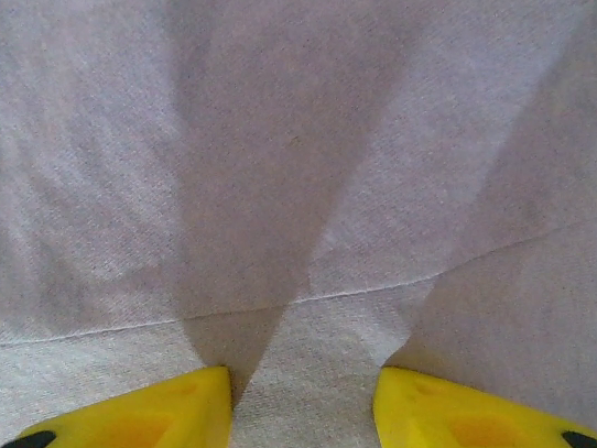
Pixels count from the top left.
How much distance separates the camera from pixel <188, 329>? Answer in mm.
92 mm.
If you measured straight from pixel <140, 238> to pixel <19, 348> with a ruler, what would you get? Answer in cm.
4.1 cm.
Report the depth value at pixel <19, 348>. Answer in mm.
97 mm.
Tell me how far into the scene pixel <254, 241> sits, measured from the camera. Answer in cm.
8.5 cm.
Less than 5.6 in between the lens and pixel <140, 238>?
Yes.
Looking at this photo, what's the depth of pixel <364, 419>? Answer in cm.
9.4 cm.
